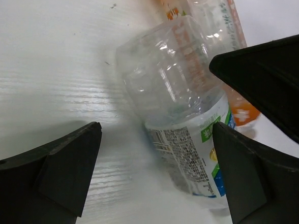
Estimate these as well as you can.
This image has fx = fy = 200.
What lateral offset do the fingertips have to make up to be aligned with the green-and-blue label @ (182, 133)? Close to 1.9 cm to the right.
